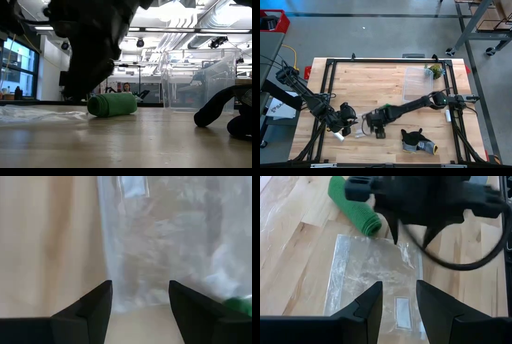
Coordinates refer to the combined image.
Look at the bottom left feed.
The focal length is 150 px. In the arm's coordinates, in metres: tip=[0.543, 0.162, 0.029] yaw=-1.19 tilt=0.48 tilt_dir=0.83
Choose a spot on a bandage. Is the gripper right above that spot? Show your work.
Bandage: at (243, 307)
Spot straight below the gripper: (145, 283)
Offset right in the image ≈ 0.080 m
Offset up in the image ≈ -0.019 m
Image right, in the arm's axes = (cos(yaw), sin(yaw)) = (cos(-1.19), sin(-1.19)) = (0.372, -0.928)
Image up, in the arm's axes = (-sin(yaw), cos(yaw)) = (0.928, 0.372)
Move = offset right × image right + offset up × image up = 0.080 × (0.372, -0.928) + (-0.019) × (0.928, 0.372) = (0.012, -0.081) m
Goal = tip + move = (0.543, 0.162) + (0.012, -0.081) = (0.555, 0.081) m
Length of the move = √(0.012² + (-0.081)²) = 0.082 m
Lined up (within 0.02 m)? 0.082 ≥ 0.02, so no
